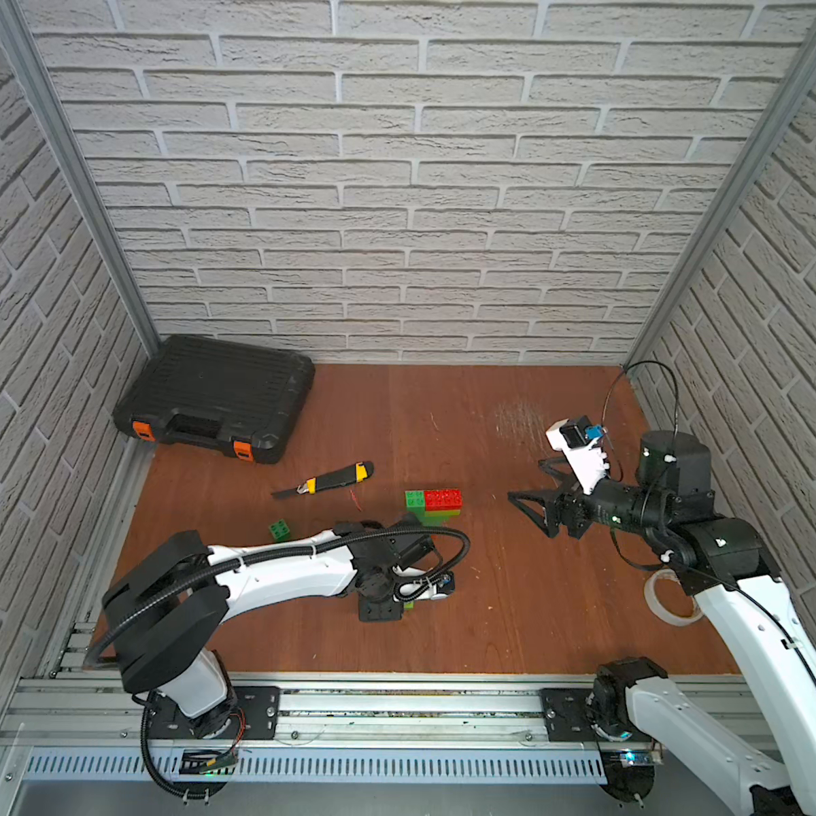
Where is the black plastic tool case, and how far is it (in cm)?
(251, 402), 105.7 cm
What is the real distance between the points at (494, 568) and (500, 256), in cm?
63.3
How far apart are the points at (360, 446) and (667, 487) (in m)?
0.652
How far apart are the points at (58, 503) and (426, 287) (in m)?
0.843
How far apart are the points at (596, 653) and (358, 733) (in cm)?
41.1
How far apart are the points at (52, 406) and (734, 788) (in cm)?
104.2
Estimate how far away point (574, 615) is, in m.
0.857
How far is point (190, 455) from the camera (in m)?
1.055
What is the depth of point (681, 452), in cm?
51.4
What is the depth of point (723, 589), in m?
0.461
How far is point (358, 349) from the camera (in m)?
1.242
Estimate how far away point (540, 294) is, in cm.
112.6
